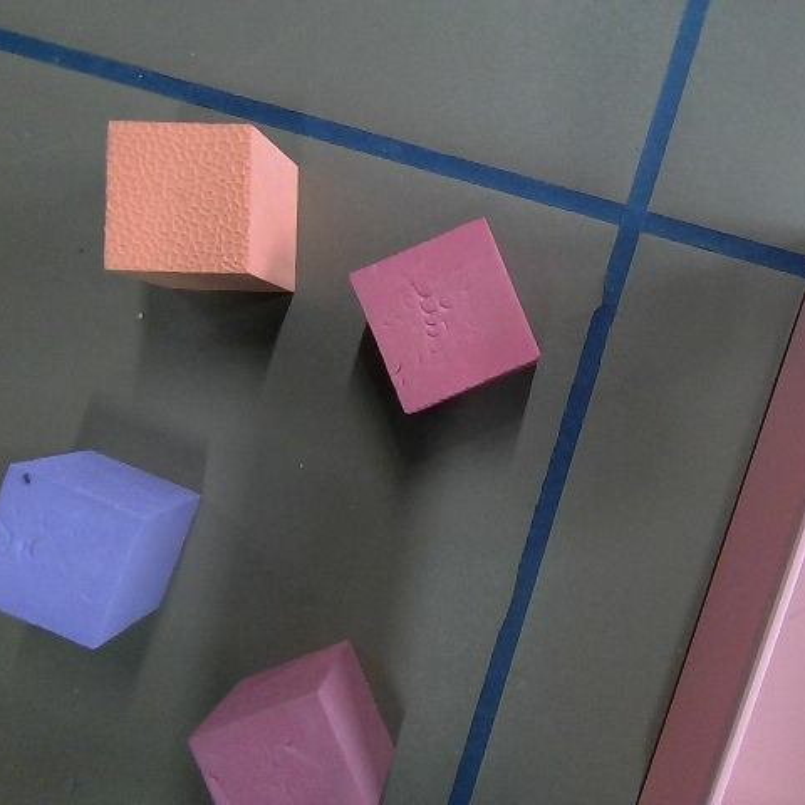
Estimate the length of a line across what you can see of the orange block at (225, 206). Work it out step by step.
Physical size ~ 8.0 cm
Endpoints: (105, 203), (295, 209)
Apparent size = sqrt((295 - 105)**2 + (209 - 203)**2) = 190 px
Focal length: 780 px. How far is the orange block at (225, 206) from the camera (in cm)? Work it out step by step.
Distance = focal length * physical size / apparent size = 780 * 8.0 / 190 = 32.8 cm
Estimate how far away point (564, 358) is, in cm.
37.0
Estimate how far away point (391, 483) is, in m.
0.374
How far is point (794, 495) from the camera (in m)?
0.288
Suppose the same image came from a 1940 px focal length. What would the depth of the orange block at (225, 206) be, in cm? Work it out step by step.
Distance = focal length * physical size / apparent size = 1940 * 8.0 / 190 = 81.7 cm
